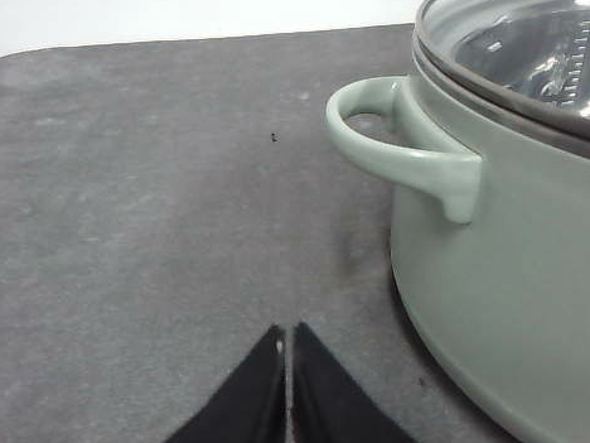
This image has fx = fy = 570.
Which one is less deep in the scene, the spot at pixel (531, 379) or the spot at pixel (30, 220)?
the spot at pixel (531, 379)

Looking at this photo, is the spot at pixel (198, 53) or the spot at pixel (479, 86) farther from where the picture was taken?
the spot at pixel (198, 53)

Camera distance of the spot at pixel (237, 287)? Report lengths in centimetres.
32.6 centimetres

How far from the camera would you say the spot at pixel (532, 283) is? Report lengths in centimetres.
17.9 centimetres

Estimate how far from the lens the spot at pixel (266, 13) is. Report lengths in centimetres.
69.7 centimetres

